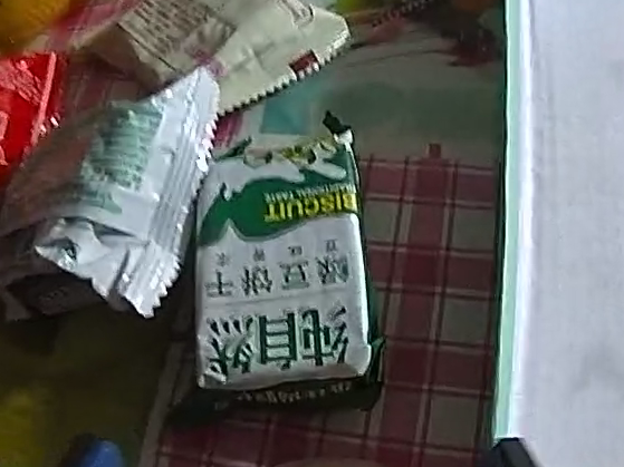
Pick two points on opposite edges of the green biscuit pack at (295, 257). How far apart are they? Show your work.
Physical span ≈ 4.1 cm
Edges: (193, 267), (362, 251)
Span in the image = sqrt((362 - 193)^2 + (267 - 251)^2) = 170 px
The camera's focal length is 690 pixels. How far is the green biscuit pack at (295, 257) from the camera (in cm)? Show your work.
Distance = focal length * physical span / span in the image = 690 * 4.1 / 170 = 16.6 cm
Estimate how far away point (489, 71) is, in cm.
20.6
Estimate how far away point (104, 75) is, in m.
0.24
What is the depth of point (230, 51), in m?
0.20
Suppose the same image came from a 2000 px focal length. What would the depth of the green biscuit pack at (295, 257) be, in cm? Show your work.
Distance = focal length * physical span / span in the image = 2000 * 4.1 / 170 = 48.2 cm
